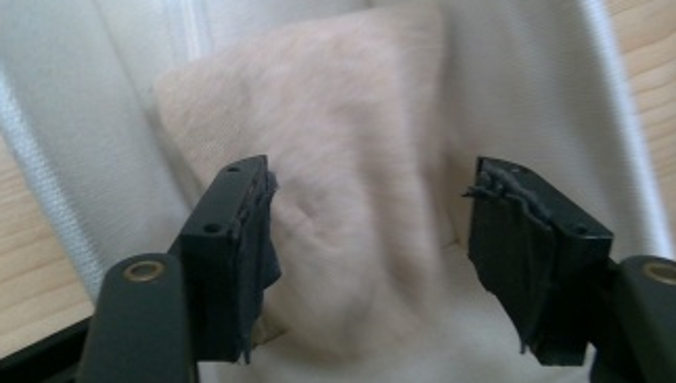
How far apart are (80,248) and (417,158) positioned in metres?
0.113

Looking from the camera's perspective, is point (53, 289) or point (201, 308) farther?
point (53, 289)

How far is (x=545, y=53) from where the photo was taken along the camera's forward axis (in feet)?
0.346

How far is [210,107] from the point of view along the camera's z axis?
0.465 ft

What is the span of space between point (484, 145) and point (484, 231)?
0.045 metres

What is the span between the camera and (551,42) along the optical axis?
0.338 ft

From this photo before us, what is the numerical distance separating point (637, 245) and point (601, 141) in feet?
0.081

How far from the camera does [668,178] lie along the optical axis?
0.768 ft

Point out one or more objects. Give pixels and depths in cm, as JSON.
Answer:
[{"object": "beige cloth", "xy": [344, 155], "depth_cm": 15.0}]

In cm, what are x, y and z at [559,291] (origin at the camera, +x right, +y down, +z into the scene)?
(3.7, 1.7, 7.7)

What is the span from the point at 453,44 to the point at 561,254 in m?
0.084

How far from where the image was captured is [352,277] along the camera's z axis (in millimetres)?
165

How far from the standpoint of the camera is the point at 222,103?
0.462 ft

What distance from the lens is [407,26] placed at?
5.66 inches

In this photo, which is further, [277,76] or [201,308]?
[277,76]

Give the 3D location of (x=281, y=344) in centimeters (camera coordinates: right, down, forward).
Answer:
(-2.2, 6.0, 17.9)

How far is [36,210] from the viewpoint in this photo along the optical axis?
6.15 inches

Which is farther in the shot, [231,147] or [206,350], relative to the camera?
[231,147]
